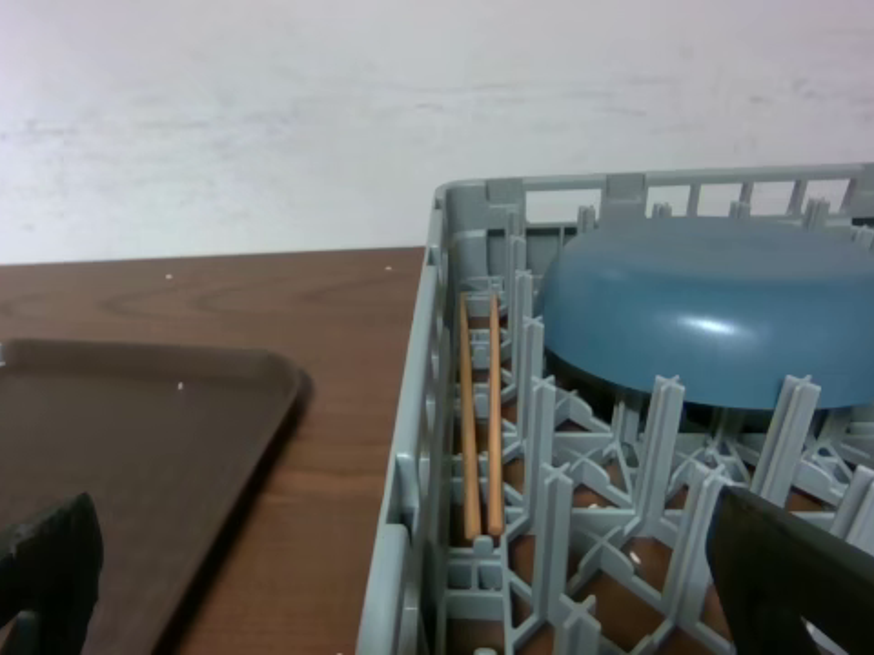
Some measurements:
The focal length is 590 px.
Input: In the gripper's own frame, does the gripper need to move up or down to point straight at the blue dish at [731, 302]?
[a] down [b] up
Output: a
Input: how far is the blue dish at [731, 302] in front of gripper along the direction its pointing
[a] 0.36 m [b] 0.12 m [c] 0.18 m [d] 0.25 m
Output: c
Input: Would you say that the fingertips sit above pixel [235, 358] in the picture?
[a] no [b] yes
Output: a
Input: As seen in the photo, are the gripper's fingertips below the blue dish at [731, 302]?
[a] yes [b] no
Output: a
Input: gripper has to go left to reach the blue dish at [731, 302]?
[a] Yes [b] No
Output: b
